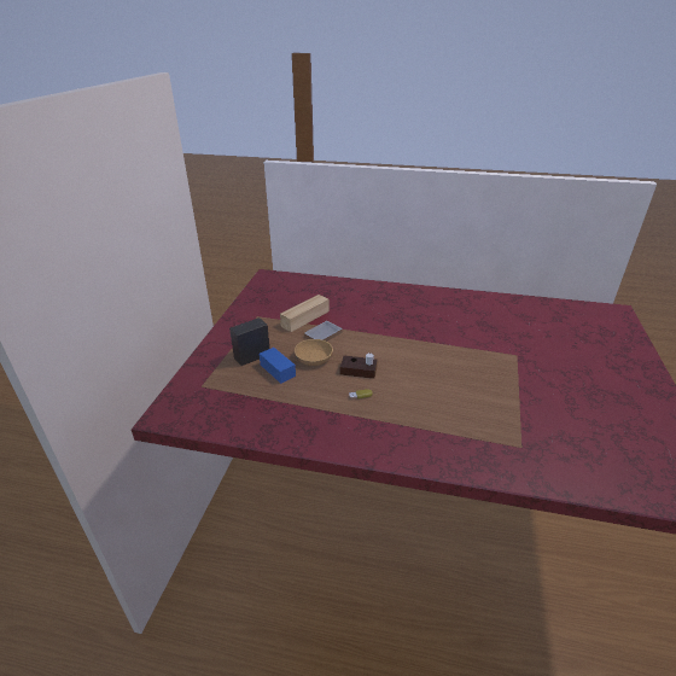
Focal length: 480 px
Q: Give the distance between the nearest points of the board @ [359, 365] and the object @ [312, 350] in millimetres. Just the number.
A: 23
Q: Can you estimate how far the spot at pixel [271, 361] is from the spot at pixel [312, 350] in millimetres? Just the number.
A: 105
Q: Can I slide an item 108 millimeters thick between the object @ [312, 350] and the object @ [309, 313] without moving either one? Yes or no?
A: No.
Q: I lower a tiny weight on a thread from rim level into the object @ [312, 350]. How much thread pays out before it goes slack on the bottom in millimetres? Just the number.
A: 18
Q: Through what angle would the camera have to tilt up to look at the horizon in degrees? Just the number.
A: 34
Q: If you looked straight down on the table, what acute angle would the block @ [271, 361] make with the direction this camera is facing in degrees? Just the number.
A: 39
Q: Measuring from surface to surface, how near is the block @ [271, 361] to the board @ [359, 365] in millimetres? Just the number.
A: 83
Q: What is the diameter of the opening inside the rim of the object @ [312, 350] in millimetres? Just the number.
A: 71
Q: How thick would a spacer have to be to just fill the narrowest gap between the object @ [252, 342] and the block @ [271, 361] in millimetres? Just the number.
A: 17
